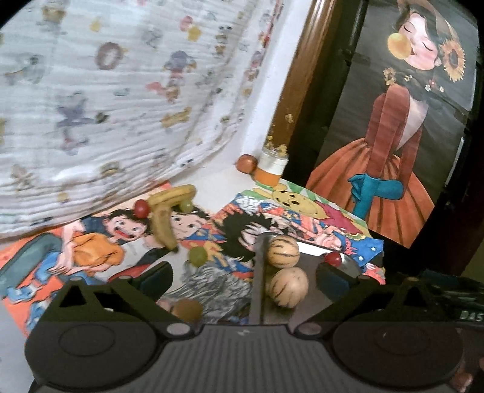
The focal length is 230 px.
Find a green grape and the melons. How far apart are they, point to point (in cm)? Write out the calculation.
Green grape: at (198, 256), depth: about 29.1 cm
Melons: at (283, 251), depth: about 31.9 cm
Offset in the image plane: about 11.8 cm
Depth offset = 31.9 - 29.1 = 2.8 cm
Straight-line distance = sqrt(offset in the image plane^2 + depth offset^2) = sqrt(11.8^2 + 2.8^2) = 12.1 cm
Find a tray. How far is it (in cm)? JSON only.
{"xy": [257, 281], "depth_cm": 28.5}
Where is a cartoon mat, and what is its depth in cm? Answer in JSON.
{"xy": [90, 242], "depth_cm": 24.7}
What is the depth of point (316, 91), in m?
0.781
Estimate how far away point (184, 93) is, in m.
0.327
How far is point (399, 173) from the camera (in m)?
0.770
